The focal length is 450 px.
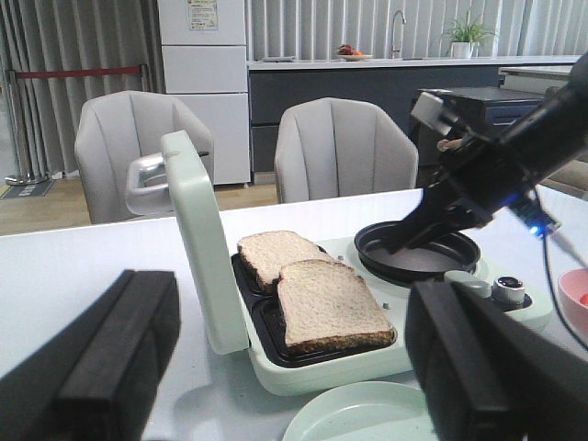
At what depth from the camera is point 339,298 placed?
0.487 meters

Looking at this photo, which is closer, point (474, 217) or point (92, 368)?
point (92, 368)

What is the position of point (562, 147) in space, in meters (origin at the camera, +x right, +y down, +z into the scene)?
(0.216, -0.042, 0.366)

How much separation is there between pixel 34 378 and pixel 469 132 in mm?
392

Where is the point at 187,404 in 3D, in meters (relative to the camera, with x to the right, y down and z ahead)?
(-0.104, 0.200, 0.444)

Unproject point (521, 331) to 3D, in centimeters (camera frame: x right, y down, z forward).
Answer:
(4.0, 2.3, 8.1)

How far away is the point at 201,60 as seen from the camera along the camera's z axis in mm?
3118

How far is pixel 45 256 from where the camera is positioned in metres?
0.753

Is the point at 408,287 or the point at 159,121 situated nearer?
the point at 408,287

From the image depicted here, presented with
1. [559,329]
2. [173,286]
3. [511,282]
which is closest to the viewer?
[173,286]

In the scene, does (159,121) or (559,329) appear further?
(159,121)

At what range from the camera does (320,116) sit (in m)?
1.489

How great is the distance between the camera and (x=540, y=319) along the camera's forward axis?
49.2cm

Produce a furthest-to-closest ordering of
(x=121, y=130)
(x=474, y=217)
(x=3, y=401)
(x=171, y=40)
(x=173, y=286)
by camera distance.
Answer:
(x=171, y=40) → (x=121, y=130) → (x=474, y=217) → (x=173, y=286) → (x=3, y=401)

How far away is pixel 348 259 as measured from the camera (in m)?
0.610

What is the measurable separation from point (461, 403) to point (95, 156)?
1.632 metres

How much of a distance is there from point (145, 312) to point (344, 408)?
39.1 centimetres

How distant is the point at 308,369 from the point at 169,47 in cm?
302.3

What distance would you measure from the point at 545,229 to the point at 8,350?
1.917 ft

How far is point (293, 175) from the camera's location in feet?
4.578

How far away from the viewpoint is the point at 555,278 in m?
0.686

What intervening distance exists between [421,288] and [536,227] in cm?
34.3

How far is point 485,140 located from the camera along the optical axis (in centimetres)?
38.6
